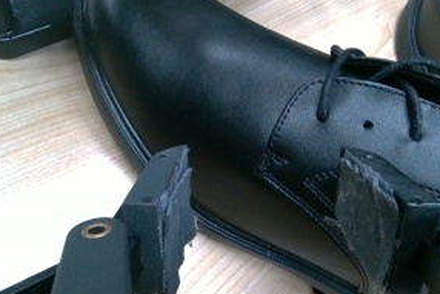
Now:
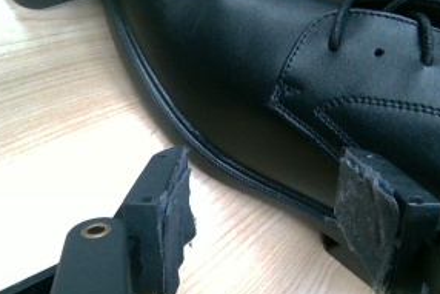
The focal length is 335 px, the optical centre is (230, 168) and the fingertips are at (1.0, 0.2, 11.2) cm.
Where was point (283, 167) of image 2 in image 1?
[272, 230]
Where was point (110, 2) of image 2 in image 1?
[86, 53]
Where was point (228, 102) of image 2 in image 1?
[214, 166]
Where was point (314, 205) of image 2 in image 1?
[304, 263]
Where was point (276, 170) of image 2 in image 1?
[265, 232]
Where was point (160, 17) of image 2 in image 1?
[141, 74]
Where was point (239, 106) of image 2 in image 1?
[226, 172]
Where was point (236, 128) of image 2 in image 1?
[223, 191]
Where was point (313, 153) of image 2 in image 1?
[302, 222]
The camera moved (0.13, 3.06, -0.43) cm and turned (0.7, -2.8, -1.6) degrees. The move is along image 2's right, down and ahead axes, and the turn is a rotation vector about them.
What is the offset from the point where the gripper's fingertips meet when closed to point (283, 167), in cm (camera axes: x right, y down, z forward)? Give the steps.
Same point in image 1: (272, 230)
Lens distortion: small
Without the rotation = (272, 230) rotated by (-0.7, 2.8, 1.6) degrees = (287, 236)
Disparity in y = 236 - 167 = 69 px
Pixels from centre = 236 - 168 = 68 px
Depth = (focal length · move down - pixels from centre · move ahead) / disparity = (335 · 3.06 - 68 · (-0.43)) / 69 = (1025.1 - (-29.24)) / 69 = 1054.34 / 69 = 15.3 cm
Right of the camera = (x - centre x) · depth / focal length = (283 - 230) · 15.3 / 335 = 2.4 cm
Down from the camera = (y - centre y) · depth / focal length = (167 - 168) · 15.3 / 335 = 0.0 cm
Offset = (right, down, depth) - fingertips = (2.4, 0.0, 15.3) - (1.0, 0.2, 11.2) = (1.4, -0.2, 4.1) cm
Would closing now pinch that exact spot? no
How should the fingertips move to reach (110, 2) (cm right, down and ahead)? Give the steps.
Same point in image 1: (86, 53)
Lens distortion: small
Without the rotation = (86, 53) rotated by (-0.7, 2.8, 1.6) degrees = (109, 56)
Disparity in y = 56 - 2 = 54 px
Pixels from centre = 56 - 168 = -112 px
Depth = (focal length · move down - pixels from centre · move ahead) / disparity = (335 · 3.06 - (-112) · (-0.43)) / 54 = (1025.1 - 48.16) / 54 = 976.94 / 54 = 18.1 cm
Right of the camera = (x - centre x) · depth / focal length = (110 - 230) · 18.1 / 335 = -6.5 cm
Down from the camera = (y - centre y) · depth / focal length = (2 - 168) · 18.1 / 335 = -9.0 cm
Offset = (right, down, depth) - fingertips = (-6.5, -9.0, 18.1) - (1.0, 0.2, 11.2) = (-7.5, -9.2, 6.9) cm
Would closing now pinch that exact spot? no
